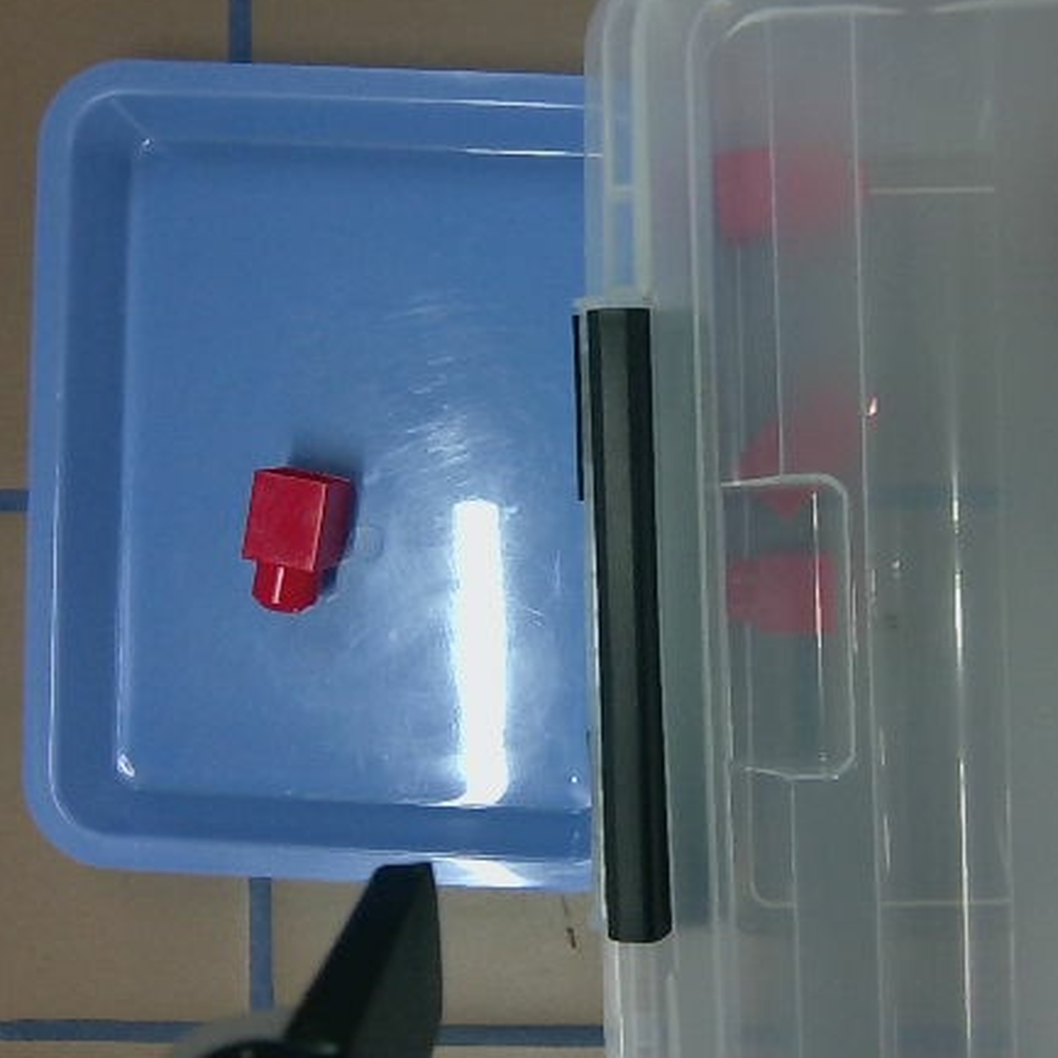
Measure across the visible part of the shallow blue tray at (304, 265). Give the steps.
Real size ≈ 33.2 cm
Opposite edges: (305, 876), (325, 70)
Size in the image = √((325 − 305)² + (876 − 70)²) = 806 px
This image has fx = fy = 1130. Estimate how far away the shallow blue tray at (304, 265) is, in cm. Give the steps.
Distance = focal length × real size ÷ size in the image = 1130 × 33.2 ÷ 806 = 46.5 cm
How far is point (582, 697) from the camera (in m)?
0.49
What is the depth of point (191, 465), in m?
0.49
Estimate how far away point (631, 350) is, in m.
0.30
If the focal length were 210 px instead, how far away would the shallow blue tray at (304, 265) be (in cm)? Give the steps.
Distance = focal length × real size ÷ size in the image = 210 × 33.2 ÷ 806 = 8.7 cm
